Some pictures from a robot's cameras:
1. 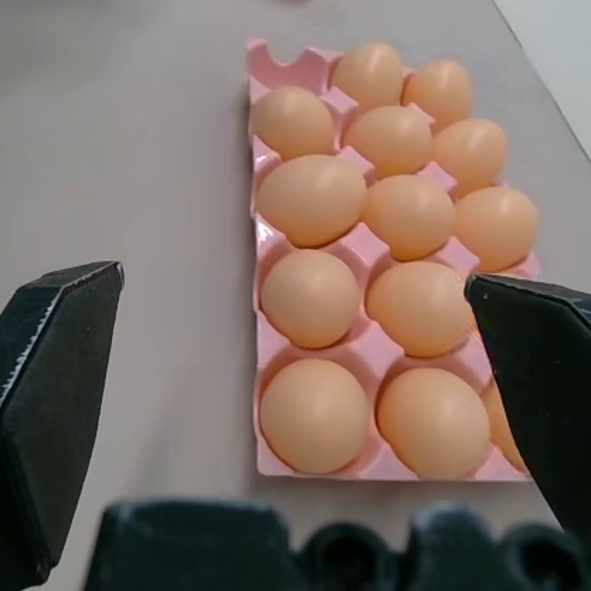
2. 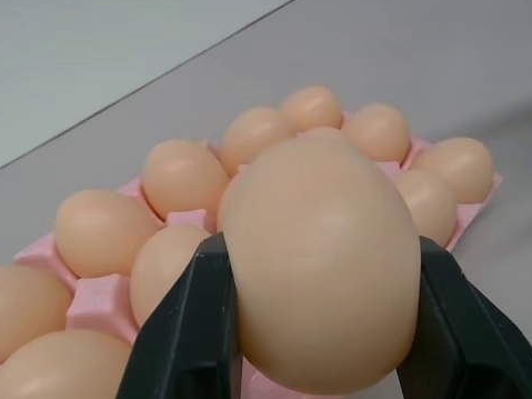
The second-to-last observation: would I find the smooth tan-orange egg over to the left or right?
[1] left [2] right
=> 2
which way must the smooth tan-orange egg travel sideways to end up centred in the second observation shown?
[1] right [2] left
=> 1
